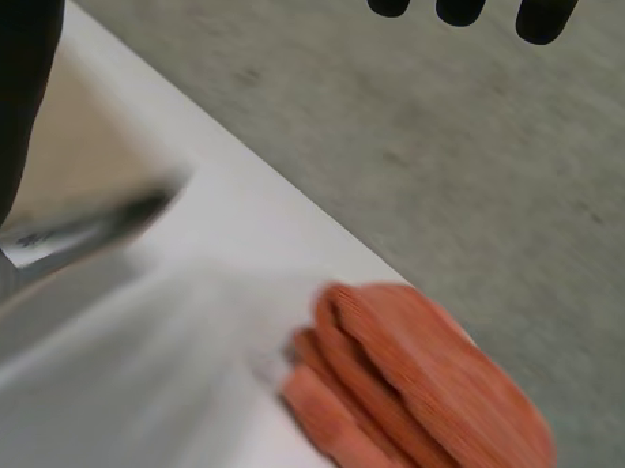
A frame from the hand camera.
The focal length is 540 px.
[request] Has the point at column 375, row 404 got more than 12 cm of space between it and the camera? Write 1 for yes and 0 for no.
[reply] 1
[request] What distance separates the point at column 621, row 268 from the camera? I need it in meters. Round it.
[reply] 0.66
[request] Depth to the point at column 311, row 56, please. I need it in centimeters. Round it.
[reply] 65
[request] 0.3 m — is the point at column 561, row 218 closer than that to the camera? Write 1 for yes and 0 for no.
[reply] 0
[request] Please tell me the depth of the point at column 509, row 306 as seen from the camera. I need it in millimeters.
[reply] 698
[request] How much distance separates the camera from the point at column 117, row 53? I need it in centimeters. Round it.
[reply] 62
